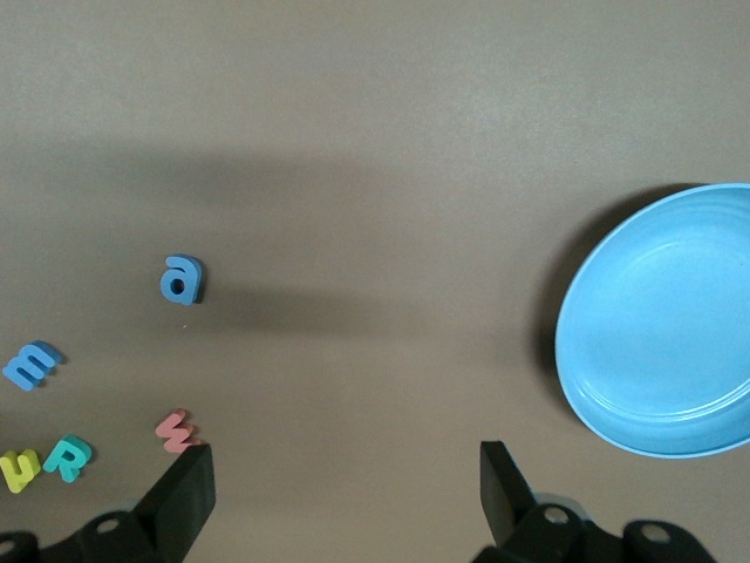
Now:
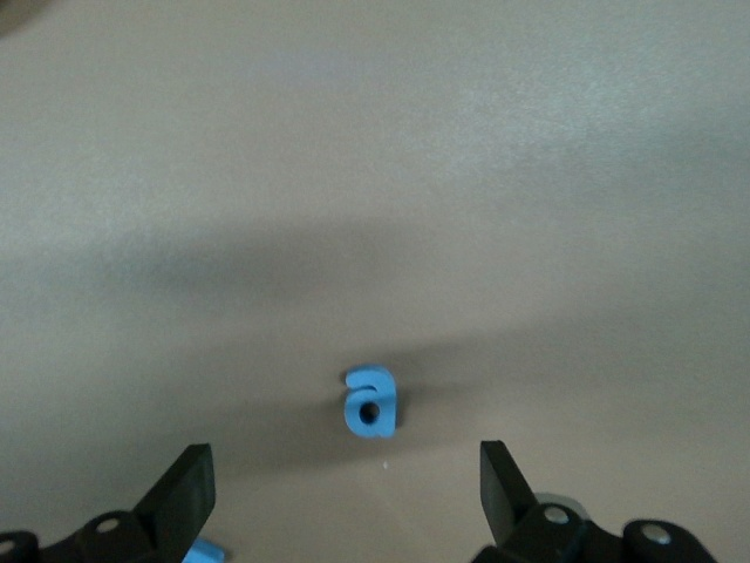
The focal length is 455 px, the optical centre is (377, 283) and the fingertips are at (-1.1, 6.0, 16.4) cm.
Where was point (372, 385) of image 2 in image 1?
[182, 268]
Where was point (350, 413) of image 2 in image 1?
[164, 283]
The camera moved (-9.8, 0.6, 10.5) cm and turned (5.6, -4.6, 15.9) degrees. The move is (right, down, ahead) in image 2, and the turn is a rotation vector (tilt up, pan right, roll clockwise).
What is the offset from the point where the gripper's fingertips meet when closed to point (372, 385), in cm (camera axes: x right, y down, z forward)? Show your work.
Match in image 1: (182, 268)
Lens distortion: small
Corrected for the turn = (182, 268) rotated by (-5.6, 4.6, -15.9) degrees = (232, 360)
Disparity in x = 232 - 372 = -140 px
Pixels from centre = 232 - 377 = -145 px
Depth = (focal length × move right - pixels from centre × move ahead) / disparity = (455 × (-9.8) - (-145) × 10.5) / (-140) = (-4459 - (-1522.5)) / (-140) = -2936.5 / (-140) = 21.0 cm
Right of the camera = (x - centre x) × depth / focal length = (372 - 377) × 21.0 / 455 = -0.2 cm
Down from the camera = (y - centre y) × depth / focal length = (385 - 283) × 21.0 / 455 = 4.7 cm
From the fingertips = (right, down, depth) - fingertips = (-0.2, 4.7, 21.0) - (-1.1, 6.0, 16.4) = (0.9, -1.3, 4.6) cm
Would closing now pinch that exact spot? no
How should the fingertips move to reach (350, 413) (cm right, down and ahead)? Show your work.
Match in image 1: (164, 283)
Lens distortion: small
Corrected for the turn = (164, 283) rotated by (-5.6, 4.6, -15.9) degrees = (219, 379)
Disparity in x = 219 - 350 = -131 px
Pixels from centre = 219 - 377 = -158 px
Depth = (focal length × move right - pixels from centre × move ahead) / disparity = (455 × (-9.8) - (-158) × 10.5) / (-131) = (-4459 - (-1659)) / (-131) = -2800 / (-131) = 21.4 cm
Right of the camera = (x - centre x) × depth / focal length = (350 - 377) × 21.4 / 455 = -1.3 cm
Down from the camera = (y - centre y) × depth / focal length = (413 - 283) × 21.4 / 455 = 6.1 cm
From the fingertips = (right, down, depth) - fingertips = (-1.3, 6.1, 21.4) - (-1.1, 6.0, 16.4) = (-0.2, 0.1, 5.0) cm
Would closing now pinch that exact spot? no
